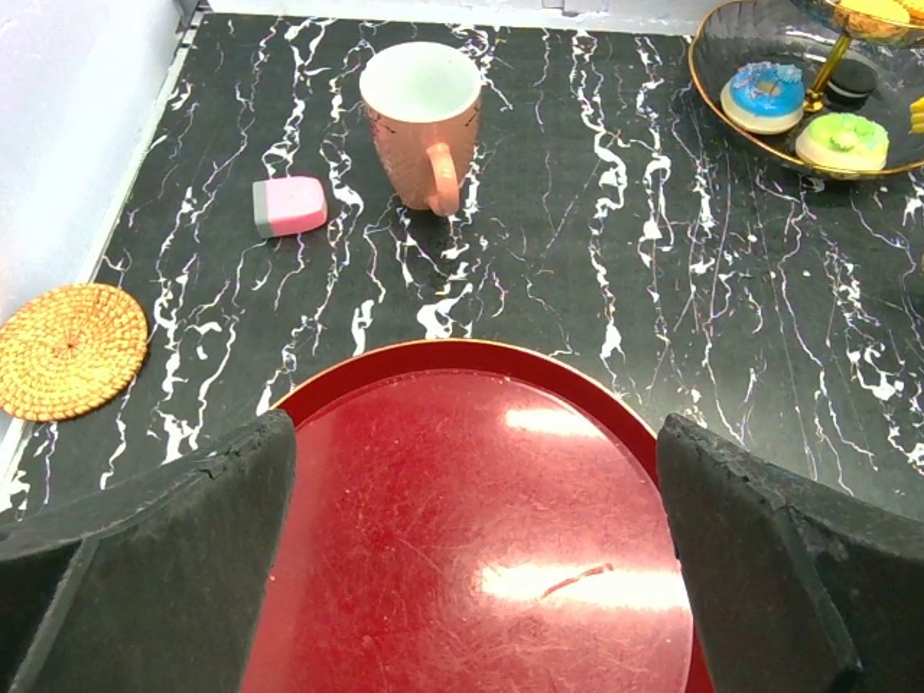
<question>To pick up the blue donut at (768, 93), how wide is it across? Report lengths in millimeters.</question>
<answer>63 millimeters</answer>
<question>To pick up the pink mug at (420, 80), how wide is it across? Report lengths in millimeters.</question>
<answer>71 millimeters</answer>
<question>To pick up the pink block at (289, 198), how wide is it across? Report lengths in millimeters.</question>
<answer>52 millimeters</answer>
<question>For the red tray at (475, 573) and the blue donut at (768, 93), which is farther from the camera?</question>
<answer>the blue donut</answer>
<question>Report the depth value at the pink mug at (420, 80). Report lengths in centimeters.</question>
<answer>42.7 centimeters</answer>
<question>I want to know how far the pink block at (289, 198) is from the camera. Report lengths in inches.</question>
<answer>18.6 inches</answer>
